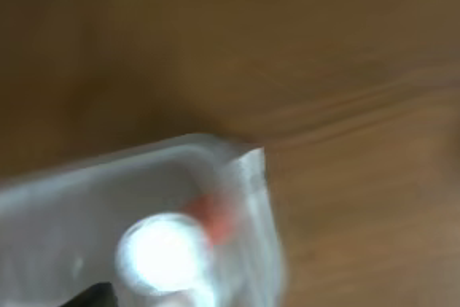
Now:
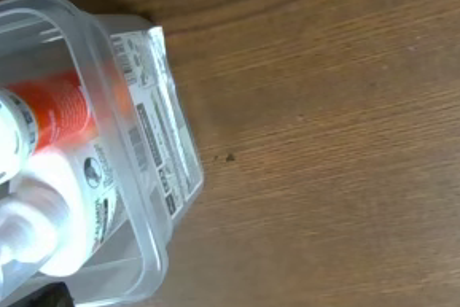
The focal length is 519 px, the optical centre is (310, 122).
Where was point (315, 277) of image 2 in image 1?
out of view
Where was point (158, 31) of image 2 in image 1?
[260, 151]
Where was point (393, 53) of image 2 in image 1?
[443, 168]
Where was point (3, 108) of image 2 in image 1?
[190, 228]
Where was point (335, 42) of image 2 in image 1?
[395, 160]
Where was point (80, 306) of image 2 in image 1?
out of view
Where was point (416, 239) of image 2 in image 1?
out of view
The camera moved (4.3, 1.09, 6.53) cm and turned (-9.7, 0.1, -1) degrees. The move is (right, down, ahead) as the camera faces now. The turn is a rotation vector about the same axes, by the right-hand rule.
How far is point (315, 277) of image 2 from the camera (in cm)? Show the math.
In image 1: out of view, so can't triangulate
Estimated depth: about 31.9 cm
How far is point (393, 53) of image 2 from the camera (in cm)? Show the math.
In image 1: (443, 168)
Lens distortion: small
With the camera's turn undone = (443, 168) rotated by (9.7, -0.1, 1) degrees = (442, 82)
Shift in x = 442 - 393 = 49 px
Pixels from centre = 442 - 310 = 132 px
Depth = (focal length * move right - pixels from centre * move ahead) / shift = (519 * 4.3 - 132 * 6.53) / 49 = (2231.7 - 861.96) / 49 = 1369.74 / 49 = 28.0 cm
